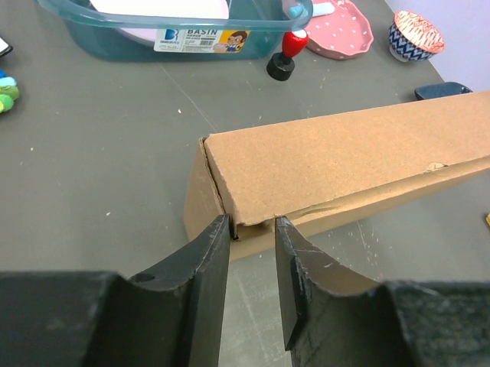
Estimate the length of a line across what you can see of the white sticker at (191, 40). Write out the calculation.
True size ≈ 12.3 cm
Endpoints: (155, 40), (245, 42)
Size in the image = √((245 - 155)² + (42 - 40)²) = 90 px
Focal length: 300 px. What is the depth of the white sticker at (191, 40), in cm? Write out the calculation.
Depth = focal length × true size / size in the image = 300 × 12.3 / 90 = 41.0 cm
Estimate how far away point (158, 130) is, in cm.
36.7
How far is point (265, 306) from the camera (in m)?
0.32
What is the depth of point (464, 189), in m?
0.50
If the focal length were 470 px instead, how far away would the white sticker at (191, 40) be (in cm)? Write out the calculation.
Depth = focal length × true size / size in the image = 470 × 12.3 / 90 = 64.2 cm
